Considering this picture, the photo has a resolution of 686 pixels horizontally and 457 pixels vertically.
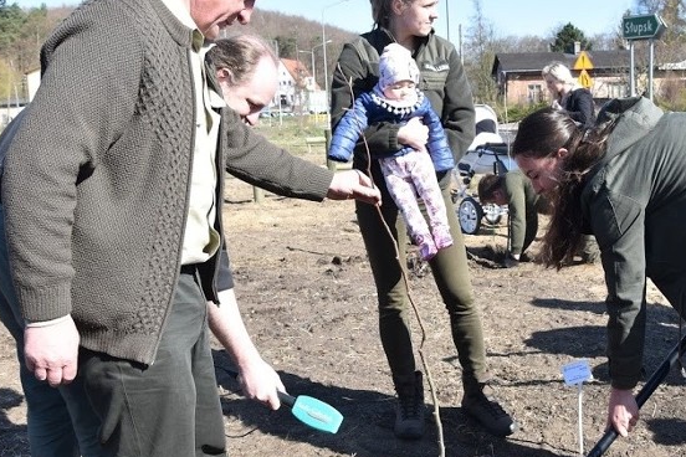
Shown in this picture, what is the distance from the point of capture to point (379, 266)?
374 centimetres

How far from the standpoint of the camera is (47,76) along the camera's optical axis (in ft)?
5.78

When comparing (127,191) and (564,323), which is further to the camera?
(564,323)

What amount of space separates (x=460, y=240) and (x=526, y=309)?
2553mm

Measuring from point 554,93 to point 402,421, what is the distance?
5044mm

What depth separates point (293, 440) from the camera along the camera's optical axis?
3984 mm

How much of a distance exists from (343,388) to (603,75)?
2039 inches

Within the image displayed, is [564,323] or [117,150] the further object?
[564,323]

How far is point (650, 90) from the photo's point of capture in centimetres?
1193

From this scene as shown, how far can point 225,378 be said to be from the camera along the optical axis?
16.3ft

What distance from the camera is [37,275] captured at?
5.71ft

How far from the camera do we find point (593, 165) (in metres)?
2.54

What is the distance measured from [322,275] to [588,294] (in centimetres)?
242

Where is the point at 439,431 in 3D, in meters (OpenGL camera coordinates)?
(0.35, -0.74, -3.04)

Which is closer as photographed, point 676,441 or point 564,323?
point 676,441

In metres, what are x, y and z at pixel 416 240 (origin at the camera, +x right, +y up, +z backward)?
(0.31, -0.05, -3.54)

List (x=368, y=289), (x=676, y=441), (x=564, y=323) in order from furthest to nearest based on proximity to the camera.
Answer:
(x=368, y=289), (x=564, y=323), (x=676, y=441)

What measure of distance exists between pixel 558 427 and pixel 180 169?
2.65 meters

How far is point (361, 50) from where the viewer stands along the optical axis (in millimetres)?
3626

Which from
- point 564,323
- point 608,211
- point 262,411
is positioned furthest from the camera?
point 564,323

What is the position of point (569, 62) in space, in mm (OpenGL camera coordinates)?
(15432, 11306, -55998)

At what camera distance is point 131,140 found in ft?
6.10

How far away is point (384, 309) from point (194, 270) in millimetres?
1641
